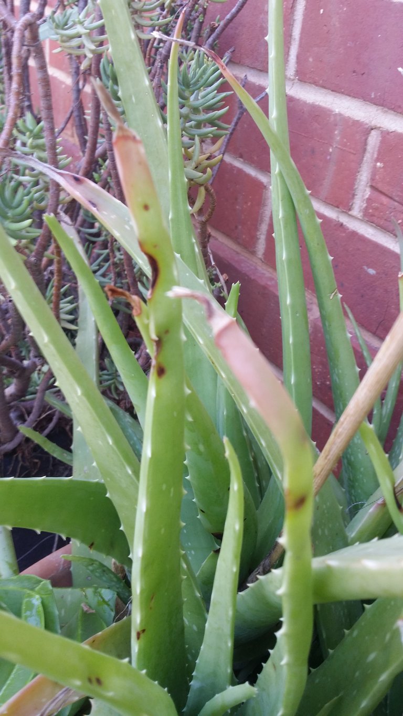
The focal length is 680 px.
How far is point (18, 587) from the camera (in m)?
0.595
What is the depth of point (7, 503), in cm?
52.1
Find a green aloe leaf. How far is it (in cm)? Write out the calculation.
Pixel: (156, 441)
Endpoints: (122, 124), (177, 704)
Apparent span = √((177 - 122)² + (704 - 124)²) = 583 px
Physical span ≈ 36.0 cm
Distance from the camera = focal length × physical span / apparent span = 680 × 36.0 / 583 = 42.0 cm
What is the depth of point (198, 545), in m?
0.619
